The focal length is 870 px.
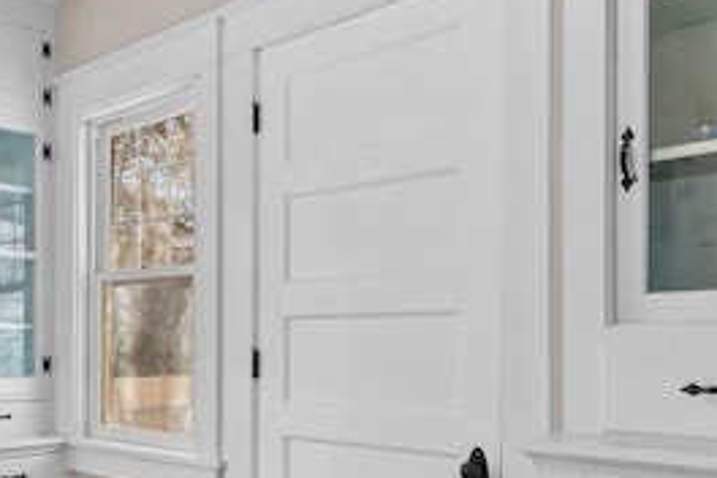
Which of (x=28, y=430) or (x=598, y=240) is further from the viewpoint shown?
(x=28, y=430)

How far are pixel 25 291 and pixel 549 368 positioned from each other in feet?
7.68

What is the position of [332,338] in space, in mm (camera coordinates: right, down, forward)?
(-88, 319, 2815)

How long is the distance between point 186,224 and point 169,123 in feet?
1.42

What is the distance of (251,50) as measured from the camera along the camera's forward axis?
3.12 meters

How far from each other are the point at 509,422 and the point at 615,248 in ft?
2.42

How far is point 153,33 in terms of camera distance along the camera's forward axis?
3.47m

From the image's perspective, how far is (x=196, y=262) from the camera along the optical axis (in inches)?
125

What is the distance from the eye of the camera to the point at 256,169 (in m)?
3.07

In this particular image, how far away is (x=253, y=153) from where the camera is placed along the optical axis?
3079mm

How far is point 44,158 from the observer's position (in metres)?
3.77

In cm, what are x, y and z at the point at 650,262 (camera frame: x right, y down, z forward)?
(54, 6, 183)

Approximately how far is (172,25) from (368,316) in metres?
1.45

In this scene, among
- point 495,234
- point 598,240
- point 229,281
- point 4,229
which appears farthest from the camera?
point 4,229

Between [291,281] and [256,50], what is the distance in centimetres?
82

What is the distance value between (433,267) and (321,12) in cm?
93

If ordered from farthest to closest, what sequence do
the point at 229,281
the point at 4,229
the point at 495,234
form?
the point at 4,229, the point at 229,281, the point at 495,234

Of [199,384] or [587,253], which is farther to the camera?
[199,384]

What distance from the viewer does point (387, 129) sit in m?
2.77

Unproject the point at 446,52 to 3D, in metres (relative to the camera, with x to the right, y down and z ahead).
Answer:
(0.22, -0.51, 2.68)

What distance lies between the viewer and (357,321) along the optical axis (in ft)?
9.07

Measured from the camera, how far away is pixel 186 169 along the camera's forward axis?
3395mm

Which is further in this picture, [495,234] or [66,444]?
[66,444]
